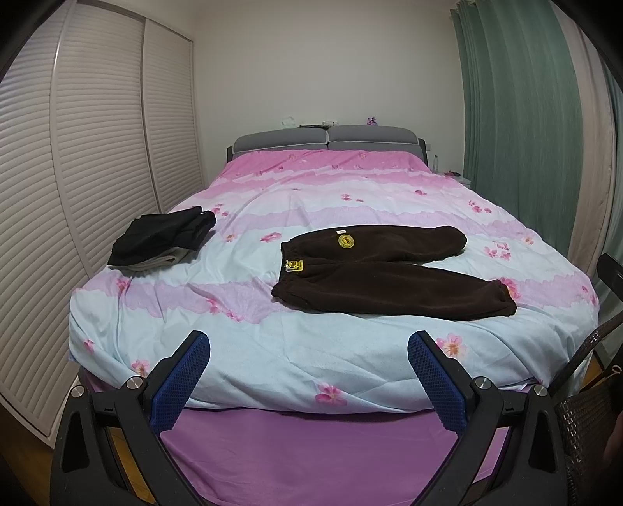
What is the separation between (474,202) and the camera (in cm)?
85.3

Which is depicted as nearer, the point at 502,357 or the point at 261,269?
the point at 502,357

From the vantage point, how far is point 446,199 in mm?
906

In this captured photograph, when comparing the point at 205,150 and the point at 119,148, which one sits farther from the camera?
the point at 205,150

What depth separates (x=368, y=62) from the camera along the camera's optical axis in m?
1.74

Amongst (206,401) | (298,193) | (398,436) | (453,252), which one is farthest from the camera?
(298,193)

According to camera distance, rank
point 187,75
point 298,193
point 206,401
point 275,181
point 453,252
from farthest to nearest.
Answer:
point 187,75 → point 275,181 → point 298,193 → point 453,252 → point 206,401

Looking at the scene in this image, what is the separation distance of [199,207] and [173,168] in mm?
1476

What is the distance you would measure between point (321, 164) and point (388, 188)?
0.68 metres

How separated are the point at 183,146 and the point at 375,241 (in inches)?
87.19

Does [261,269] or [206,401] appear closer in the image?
[206,401]

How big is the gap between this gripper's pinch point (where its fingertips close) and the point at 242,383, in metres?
0.26

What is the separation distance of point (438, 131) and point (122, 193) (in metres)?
2.94

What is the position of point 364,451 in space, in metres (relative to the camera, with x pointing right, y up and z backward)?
(0.082, -0.272, -0.261)

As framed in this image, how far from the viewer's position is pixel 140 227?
25.67 inches

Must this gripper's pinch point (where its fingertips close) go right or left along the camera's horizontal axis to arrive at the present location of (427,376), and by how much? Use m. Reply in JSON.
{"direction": "right", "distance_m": 0.052}

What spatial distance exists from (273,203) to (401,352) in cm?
76.8

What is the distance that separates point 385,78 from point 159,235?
2.51 metres

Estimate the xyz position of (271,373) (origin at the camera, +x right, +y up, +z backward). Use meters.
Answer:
(-0.056, -0.167, -0.335)

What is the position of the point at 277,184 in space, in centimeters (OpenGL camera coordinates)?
(-16.3, 41.7, -118.9)

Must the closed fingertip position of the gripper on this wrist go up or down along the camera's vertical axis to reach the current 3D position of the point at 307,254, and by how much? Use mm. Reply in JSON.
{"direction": "up", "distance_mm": 59}

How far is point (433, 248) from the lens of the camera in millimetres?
586

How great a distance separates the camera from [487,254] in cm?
58.7

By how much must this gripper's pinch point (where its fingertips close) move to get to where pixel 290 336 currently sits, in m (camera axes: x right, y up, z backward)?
(-0.031, -0.090, -0.271)

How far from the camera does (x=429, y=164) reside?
87.38 inches

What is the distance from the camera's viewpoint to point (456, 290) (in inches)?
17.28

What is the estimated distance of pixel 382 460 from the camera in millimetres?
243
